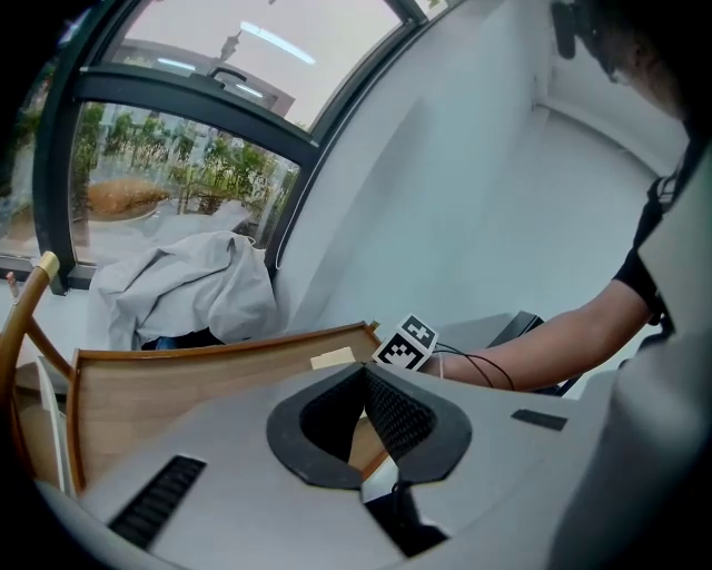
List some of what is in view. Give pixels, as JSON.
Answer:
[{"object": "tall dark-framed window", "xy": [167, 100]}]

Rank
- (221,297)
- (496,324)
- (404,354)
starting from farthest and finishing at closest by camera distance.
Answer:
(496,324) → (221,297) → (404,354)

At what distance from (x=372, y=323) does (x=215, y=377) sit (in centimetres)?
41.2

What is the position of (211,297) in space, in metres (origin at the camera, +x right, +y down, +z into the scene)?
(-0.388, 0.040, 0.364)

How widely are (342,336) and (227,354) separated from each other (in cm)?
27.2

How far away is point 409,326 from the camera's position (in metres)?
0.245

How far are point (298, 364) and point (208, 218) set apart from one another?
72.6cm

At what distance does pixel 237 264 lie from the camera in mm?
394

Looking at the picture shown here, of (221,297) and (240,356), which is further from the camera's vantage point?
(221,297)

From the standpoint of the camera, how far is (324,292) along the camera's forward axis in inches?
22.37

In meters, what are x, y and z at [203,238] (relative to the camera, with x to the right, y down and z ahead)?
(-0.509, -0.145, 0.428)

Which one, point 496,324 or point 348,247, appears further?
point 496,324

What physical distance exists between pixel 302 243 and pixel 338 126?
417 millimetres

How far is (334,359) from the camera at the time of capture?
323 millimetres

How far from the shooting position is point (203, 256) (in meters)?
0.412

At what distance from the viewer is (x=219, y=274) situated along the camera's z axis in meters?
0.412

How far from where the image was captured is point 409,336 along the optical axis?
226 mm

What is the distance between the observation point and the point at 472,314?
0.996 meters
